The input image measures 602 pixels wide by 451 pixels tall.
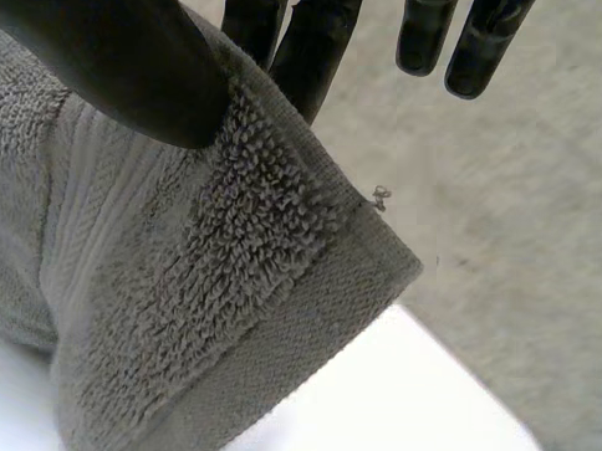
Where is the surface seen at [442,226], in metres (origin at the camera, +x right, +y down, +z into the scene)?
(0.190, 0.001, 0.676)

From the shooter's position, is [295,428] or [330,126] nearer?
[295,428]

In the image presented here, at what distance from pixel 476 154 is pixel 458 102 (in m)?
0.072

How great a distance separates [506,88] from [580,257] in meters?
0.225

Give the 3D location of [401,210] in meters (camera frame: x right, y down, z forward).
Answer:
(0.139, -0.021, 0.695)

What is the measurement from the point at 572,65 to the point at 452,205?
0.217 meters

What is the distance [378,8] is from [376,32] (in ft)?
0.107

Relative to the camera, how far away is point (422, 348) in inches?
25.99

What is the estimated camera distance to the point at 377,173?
0.700 metres

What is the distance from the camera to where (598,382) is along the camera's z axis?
62.8 cm

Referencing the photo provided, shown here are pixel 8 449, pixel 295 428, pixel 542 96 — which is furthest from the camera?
pixel 542 96

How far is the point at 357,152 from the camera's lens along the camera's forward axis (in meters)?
0.707

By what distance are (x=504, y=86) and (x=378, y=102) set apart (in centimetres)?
16.0

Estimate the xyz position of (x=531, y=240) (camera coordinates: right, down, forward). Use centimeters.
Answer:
(28.9, 1.8, 63.2)

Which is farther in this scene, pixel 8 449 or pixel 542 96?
pixel 542 96

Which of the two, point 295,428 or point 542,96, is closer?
point 295,428

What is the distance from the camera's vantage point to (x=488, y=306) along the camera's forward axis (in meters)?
0.668

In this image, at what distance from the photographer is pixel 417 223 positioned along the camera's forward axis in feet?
2.259

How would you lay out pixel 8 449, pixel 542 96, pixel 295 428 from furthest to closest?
pixel 542 96 > pixel 295 428 > pixel 8 449

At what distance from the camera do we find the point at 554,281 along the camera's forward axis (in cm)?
62.9

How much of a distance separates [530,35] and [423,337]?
16.05 inches

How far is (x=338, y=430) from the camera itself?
47.1 centimetres

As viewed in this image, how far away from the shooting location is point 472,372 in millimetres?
691
